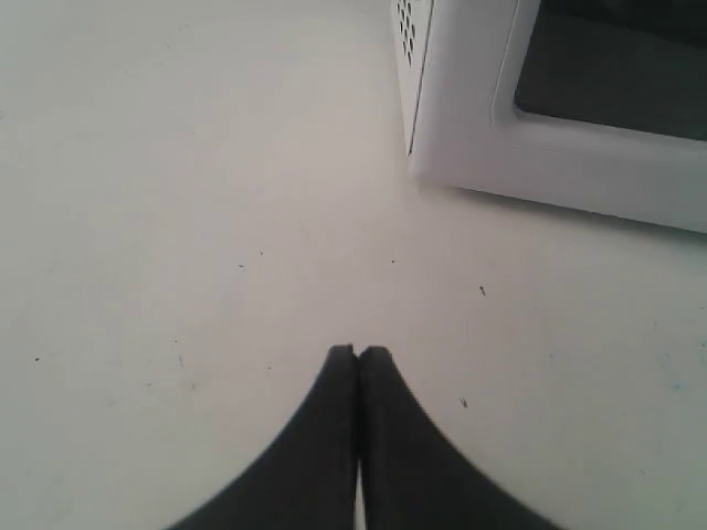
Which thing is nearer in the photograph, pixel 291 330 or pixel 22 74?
pixel 291 330

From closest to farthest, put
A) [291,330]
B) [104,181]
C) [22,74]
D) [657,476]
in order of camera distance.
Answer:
1. [657,476]
2. [291,330]
3. [104,181]
4. [22,74]

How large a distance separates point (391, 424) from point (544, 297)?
0.815ft

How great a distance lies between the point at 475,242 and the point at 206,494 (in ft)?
0.688

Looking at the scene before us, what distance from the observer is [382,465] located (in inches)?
2.91

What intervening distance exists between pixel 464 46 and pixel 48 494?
279mm

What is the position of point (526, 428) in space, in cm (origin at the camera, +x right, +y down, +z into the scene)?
(7.9, 8.5, 24.7)

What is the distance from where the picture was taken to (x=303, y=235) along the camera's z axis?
1.105ft

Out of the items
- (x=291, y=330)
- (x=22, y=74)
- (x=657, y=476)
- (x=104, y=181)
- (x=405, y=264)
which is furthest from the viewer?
(x=22, y=74)

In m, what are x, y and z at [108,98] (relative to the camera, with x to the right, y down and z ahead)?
(-0.200, -0.117, 0.453)

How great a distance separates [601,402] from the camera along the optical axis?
10.24 inches

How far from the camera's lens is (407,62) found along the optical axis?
392 millimetres

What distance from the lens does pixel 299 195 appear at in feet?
1.205

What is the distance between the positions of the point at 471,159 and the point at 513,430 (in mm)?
168

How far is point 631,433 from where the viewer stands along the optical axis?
0.814 feet

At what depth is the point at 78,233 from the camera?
328mm

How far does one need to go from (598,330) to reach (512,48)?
15.8 cm

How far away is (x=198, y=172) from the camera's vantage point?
0.380 m

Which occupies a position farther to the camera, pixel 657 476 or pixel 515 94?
pixel 515 94

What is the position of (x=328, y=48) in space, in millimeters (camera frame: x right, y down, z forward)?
(-23, -194, 550)

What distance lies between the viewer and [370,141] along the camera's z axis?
424 mm

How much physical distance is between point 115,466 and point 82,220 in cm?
16.9

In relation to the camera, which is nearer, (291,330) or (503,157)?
(291,330)
